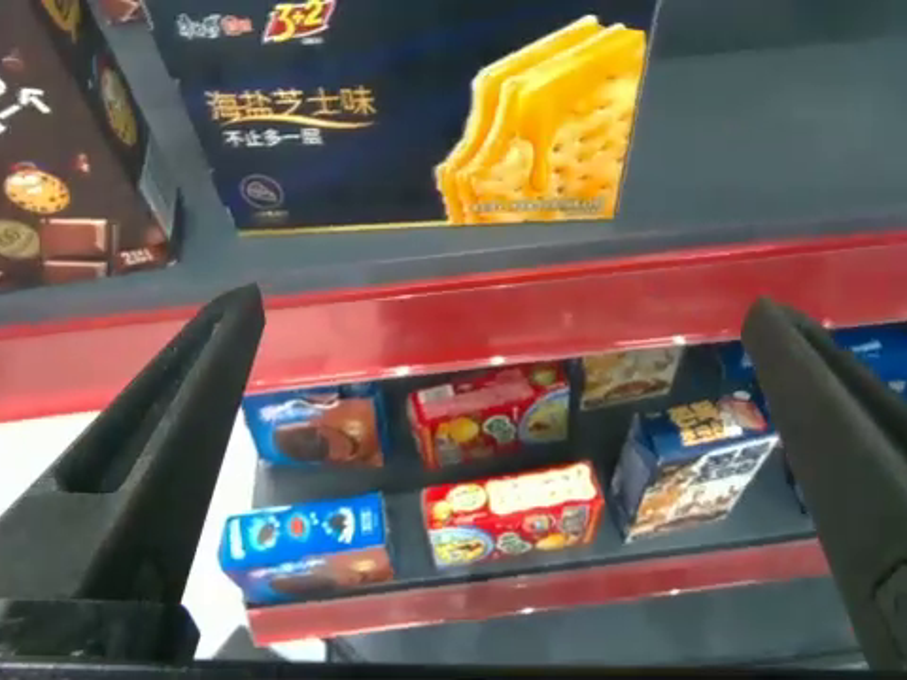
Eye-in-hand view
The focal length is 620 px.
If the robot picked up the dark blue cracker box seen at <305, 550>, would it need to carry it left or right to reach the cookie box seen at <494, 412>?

Right

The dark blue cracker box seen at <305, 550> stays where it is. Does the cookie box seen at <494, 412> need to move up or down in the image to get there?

Down

